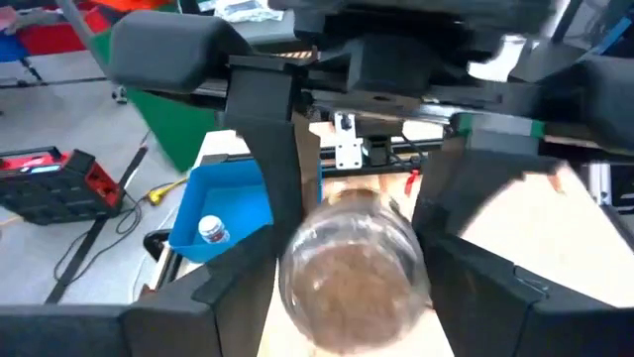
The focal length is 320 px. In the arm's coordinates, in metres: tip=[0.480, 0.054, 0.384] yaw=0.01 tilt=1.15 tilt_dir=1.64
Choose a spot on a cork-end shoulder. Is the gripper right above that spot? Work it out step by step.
Cork-end shoulder: at (296, 283)
Where the gripper would land: (349, 237)
Offset right in the image ≈ -0.014 m
Offset up in the image ≈ -0.022 m
Image right, in the arm's axes = (cos(yaw), sin(yaw)) = (cos(0.01), sin(0.01)) = (1.000, 0.010)
Image up, in the arm's axes = (-sin(yaw), cos(yaw)) = (-0.010, 1.000)
Move = offset right × image right + offset up × image up = -0.014 × (1.000, 0.010) + (-0.022) × (-0.010, 1.000) = (-0.014, -0.022) m
Goal = tip + move = (0.480, 0.054) + (-0.014, -0.022) = (0.466, 0.032) m
Length of the move = √((-0.014)² + (-0.022)²) = 0.026 m
Lined up (within 0.02 m)? 0.026 ≥ 0.02, so no
